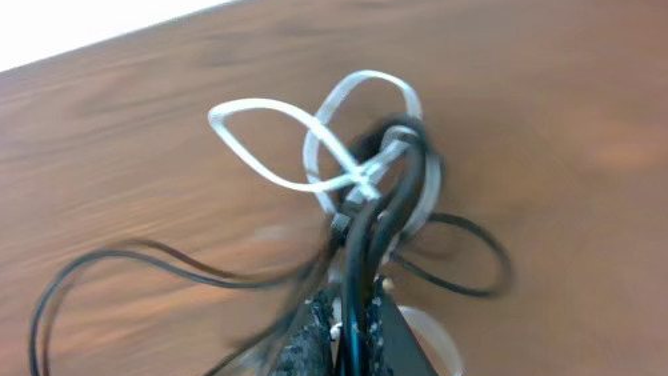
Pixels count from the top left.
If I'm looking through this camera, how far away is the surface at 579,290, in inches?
approximately 11.8 inches
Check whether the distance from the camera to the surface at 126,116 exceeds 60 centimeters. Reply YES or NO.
NO
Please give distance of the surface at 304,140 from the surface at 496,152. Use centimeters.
approximately 16.6 centimeters
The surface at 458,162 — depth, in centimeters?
approximately 36.1 centimeters
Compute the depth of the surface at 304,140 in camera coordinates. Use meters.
approximately 0.392 meters
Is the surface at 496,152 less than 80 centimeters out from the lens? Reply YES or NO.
YES
